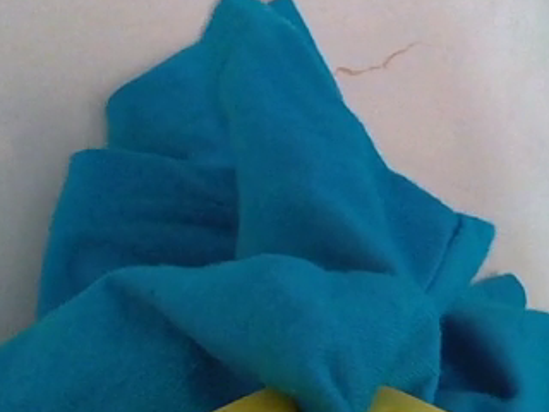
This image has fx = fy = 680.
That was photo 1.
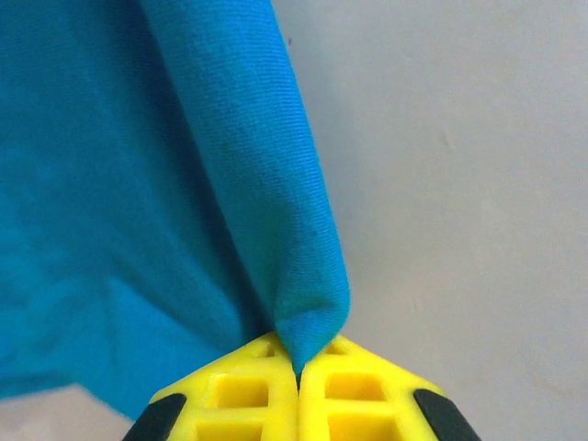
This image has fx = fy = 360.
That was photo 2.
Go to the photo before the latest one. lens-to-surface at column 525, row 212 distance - 330 millimeters.
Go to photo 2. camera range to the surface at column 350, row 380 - 71 millimeters.
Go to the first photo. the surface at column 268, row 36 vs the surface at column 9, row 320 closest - The surface at column 9, row 320.
